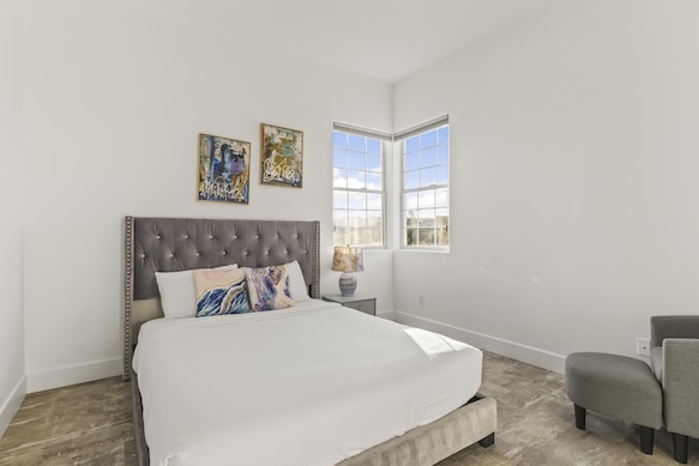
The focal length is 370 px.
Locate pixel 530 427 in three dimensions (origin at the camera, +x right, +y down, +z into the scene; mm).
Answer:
(1063, 1141, 2111)

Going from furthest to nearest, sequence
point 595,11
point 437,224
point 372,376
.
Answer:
1. point 437,224
2. point 595,11
3. point 372,376

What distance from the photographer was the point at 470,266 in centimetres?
364

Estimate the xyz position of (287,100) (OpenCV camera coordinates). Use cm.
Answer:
(-63, -136, 378)

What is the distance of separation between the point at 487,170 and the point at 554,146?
0.64m

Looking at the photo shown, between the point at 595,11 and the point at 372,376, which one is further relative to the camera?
the point at 595,11

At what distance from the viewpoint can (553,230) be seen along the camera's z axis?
2970 mm

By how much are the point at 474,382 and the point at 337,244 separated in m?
2.56

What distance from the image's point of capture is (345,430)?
137 centimetres

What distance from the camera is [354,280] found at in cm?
387

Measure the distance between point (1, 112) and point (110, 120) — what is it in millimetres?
762

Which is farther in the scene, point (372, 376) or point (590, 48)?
point (590, 48)

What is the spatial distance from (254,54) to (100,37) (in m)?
1.25

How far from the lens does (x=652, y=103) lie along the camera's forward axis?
2421 mm

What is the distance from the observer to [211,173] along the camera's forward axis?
333cm

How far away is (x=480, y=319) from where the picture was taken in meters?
3.55

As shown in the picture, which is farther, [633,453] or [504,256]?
[504,256]

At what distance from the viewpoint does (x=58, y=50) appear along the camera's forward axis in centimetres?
274

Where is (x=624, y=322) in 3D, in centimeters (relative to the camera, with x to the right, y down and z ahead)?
(195, 64, 256)

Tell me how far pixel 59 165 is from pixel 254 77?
5.91ft

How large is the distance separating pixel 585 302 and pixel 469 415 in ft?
5.32

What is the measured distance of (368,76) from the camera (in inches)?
171

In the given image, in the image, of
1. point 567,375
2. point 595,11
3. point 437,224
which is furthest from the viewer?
point 437,224
